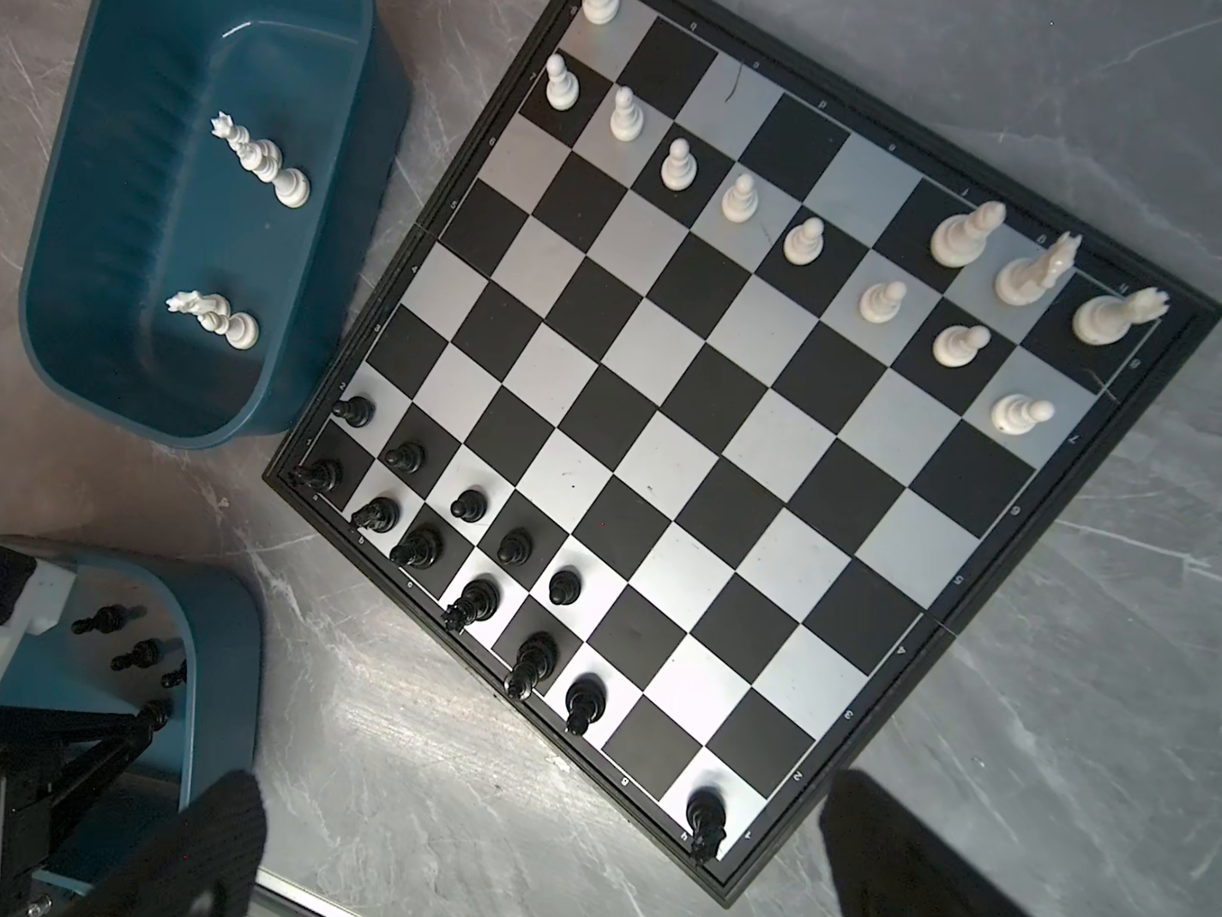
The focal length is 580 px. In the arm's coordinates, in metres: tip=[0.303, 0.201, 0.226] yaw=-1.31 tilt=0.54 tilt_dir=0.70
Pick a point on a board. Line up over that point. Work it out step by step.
Board: at (672, 419)
Going straight down, the gripper lands at: (632, 587)
Error right in the image ≈ 0.019 m
Error up in the image ≈ 0.076 m
Image right, in the arm's axes = (cos(yaw), sin(yaw)) = (cos(-1.31), sin(-1.31)) = (0.258, -0.966)
Image up, in the arm's axes = (-sin(yaw), cos(yaw)) = (0.966, 0.258)
Move = error right * image right + error up * image up = 0.019 * (0.258, -0.966) + 0.076 * (0.966, 0.258) = (0.078, 0.001) m
Goal = tip + move = (0.303, 0.201) + (0.078, 0.001) = (0.381, 0.202) m
Length of the move = sqrt(0.078^2 + 0.001^2) = 0.078 m
Lined up already (within 0.02 m)? 0.078 >= 0.02, so no
